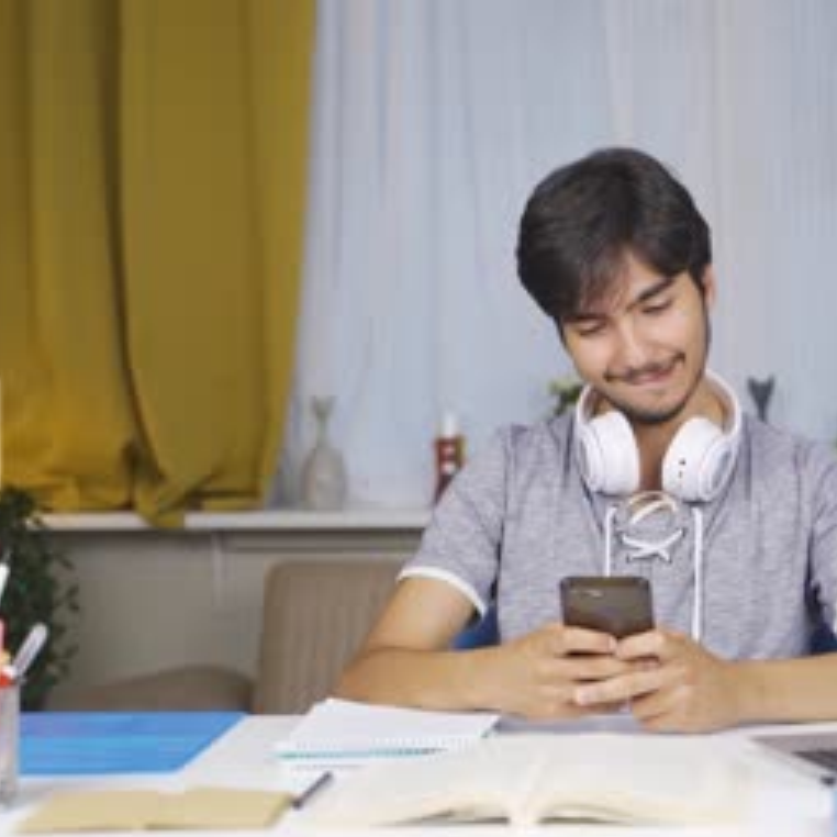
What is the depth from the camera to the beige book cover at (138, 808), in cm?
159.6
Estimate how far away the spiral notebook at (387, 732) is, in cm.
188.3
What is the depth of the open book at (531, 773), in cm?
159.9
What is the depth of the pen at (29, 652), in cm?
168.1
